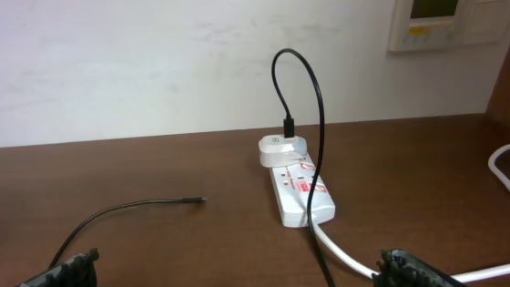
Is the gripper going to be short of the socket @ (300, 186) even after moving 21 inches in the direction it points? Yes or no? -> No.
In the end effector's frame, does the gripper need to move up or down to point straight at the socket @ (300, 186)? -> Down.
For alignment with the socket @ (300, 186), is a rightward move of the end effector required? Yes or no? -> Yes.
